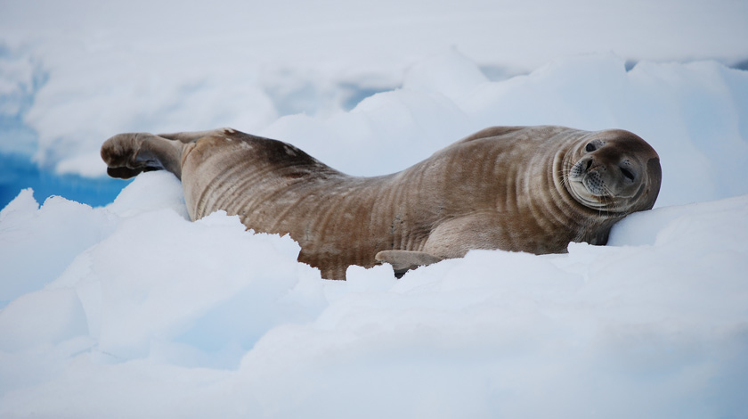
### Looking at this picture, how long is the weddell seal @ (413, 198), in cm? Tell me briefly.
At its longest, the weddell seal @ (413, 198) measures roughly 235cm.

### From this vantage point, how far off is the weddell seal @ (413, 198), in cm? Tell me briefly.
The z-distance from the camera to the weddell seal @ (413, 198) is 358cm.

